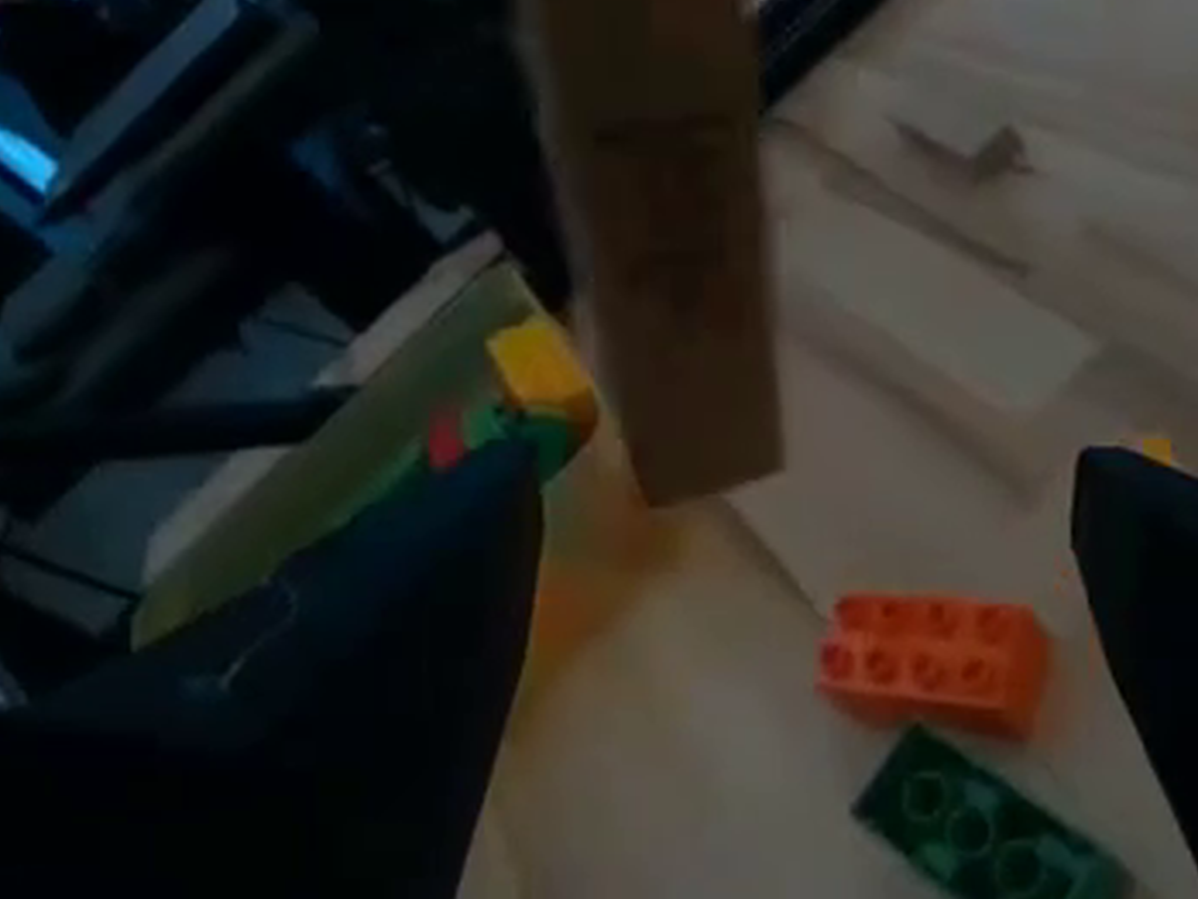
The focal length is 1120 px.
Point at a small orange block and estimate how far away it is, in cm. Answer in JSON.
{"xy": [928, 660], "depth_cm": 31.8}
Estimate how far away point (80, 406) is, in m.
0.89
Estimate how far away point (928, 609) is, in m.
0.33
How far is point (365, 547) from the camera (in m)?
0.08
